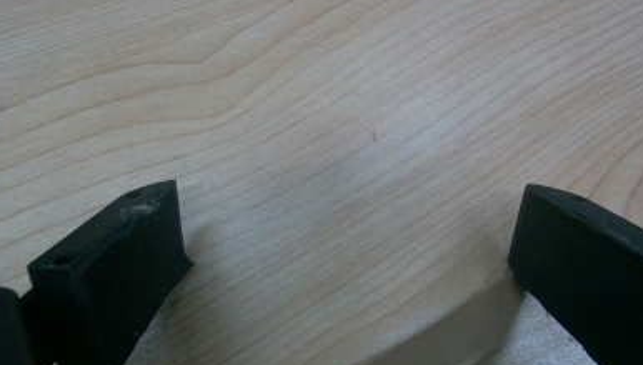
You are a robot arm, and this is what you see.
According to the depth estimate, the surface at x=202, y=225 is 0.102 metres from the camera.
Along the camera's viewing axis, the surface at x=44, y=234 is 0.099 metres out.
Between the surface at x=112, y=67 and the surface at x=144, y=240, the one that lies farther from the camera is the surface at x=112, y=67.
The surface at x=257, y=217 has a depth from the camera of 0.104 metres.
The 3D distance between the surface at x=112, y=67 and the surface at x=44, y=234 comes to 0.062 metres.
